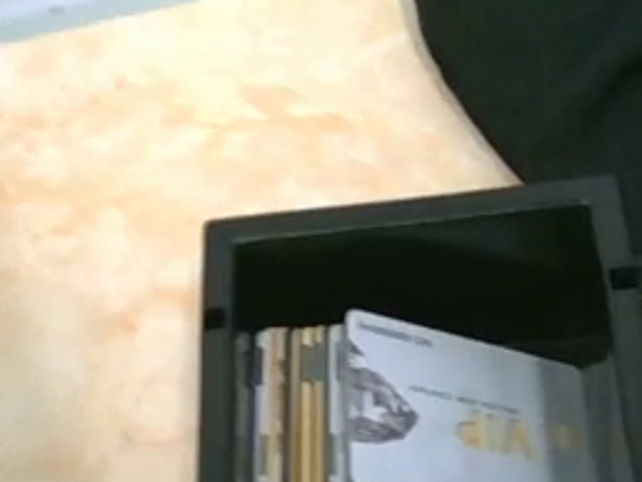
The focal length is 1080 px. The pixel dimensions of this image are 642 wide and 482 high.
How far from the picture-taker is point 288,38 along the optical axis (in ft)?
1.530

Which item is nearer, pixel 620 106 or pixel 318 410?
pixel 318 410

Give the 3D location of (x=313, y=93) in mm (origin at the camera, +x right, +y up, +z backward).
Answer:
(-4, 58, -448)

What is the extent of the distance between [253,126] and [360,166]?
0.164ft

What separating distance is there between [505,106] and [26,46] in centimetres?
21.8

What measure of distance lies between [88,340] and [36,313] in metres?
0.027

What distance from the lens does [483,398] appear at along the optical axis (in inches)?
12.71

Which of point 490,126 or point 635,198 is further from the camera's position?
point 490,126

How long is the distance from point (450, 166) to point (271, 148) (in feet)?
0.235

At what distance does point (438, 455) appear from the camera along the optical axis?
30.5 cm

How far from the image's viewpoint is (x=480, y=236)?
0.317 meters

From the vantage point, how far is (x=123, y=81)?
46.7cm

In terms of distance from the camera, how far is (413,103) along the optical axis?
0.438 meters

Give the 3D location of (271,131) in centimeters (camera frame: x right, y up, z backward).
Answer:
(-2.1, 4.3, -44.1)

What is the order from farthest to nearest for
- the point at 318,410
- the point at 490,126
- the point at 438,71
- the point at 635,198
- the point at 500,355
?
the point at 438,71
the point at 490,126
the point at 635,198
the point at 500,355
the point at 318,410

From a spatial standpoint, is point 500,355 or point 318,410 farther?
point 500,355

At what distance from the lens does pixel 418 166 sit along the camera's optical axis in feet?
1.381

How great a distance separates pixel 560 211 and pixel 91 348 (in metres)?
0.182

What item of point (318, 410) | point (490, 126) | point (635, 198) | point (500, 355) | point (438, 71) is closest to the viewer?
point (318, 410)

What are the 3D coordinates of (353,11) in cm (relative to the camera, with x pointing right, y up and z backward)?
(1.3, 9.5, -47.0)

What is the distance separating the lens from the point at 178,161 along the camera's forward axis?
0.439 metres

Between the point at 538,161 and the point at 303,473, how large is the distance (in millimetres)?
159

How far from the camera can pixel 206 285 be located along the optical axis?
310 millimetres
